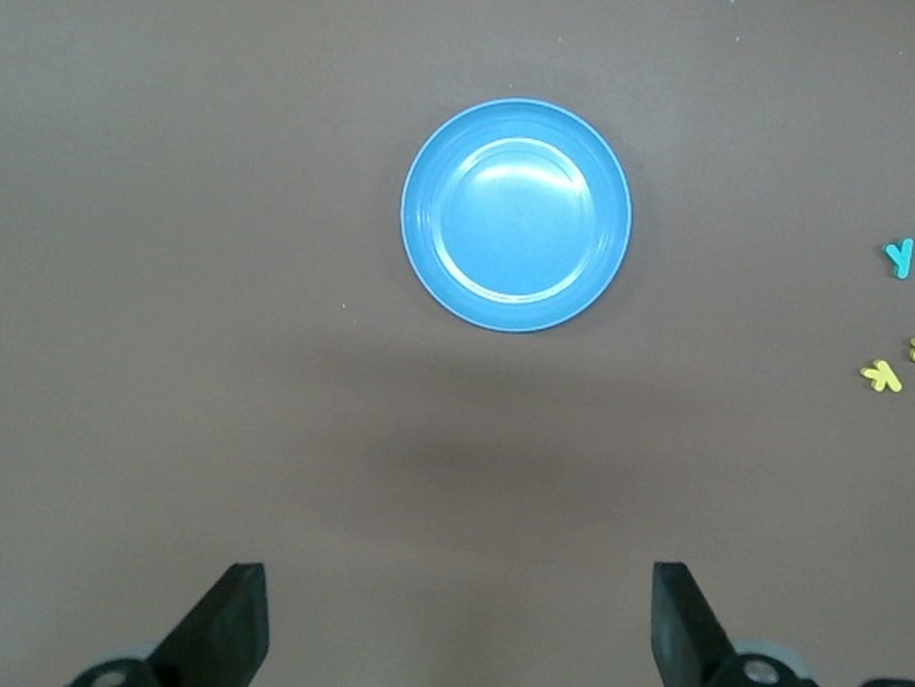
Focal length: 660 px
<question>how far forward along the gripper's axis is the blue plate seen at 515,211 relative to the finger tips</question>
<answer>42.1 cm</answer>
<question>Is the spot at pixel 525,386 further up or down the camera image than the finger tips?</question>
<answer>up</answer>
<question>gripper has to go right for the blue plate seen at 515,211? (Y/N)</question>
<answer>Y</answer>
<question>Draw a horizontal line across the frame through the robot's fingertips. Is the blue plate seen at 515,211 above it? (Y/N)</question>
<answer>Y</answer>
